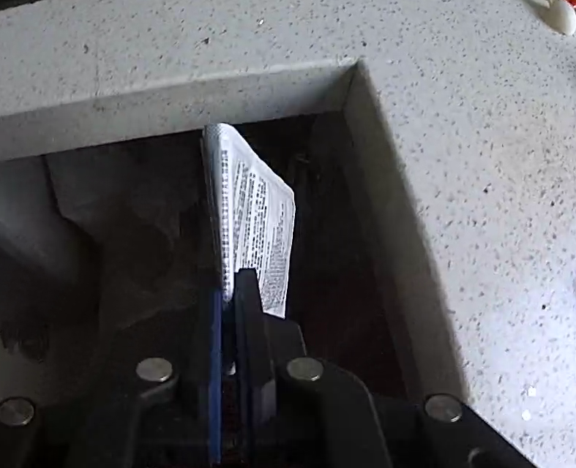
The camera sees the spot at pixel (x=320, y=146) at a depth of 355 millimeters.
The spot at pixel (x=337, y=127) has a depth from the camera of 292 millimeters.
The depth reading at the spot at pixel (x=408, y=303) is 218 millimeters.
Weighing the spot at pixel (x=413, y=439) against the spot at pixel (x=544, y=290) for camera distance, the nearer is the spot at pixel (x=413, y=439).
